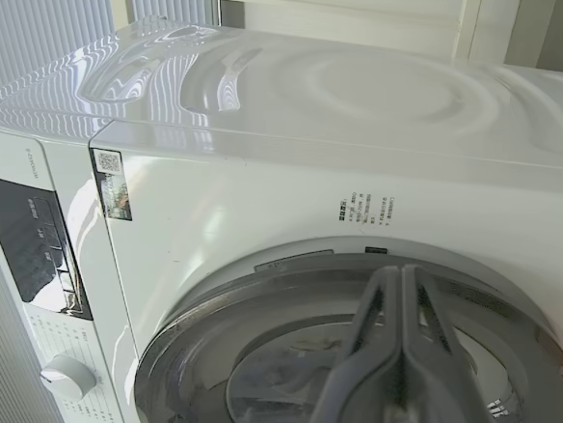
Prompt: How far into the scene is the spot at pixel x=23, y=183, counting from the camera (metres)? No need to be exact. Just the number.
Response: 0.45

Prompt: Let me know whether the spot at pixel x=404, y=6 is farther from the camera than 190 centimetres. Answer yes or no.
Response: No.

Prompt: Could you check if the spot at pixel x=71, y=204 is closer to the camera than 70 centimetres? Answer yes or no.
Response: Yes.

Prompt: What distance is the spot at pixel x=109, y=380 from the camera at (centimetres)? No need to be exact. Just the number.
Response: 57

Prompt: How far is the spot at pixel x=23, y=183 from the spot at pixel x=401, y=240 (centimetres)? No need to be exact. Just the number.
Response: 33

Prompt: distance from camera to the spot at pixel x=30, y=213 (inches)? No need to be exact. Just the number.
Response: 18

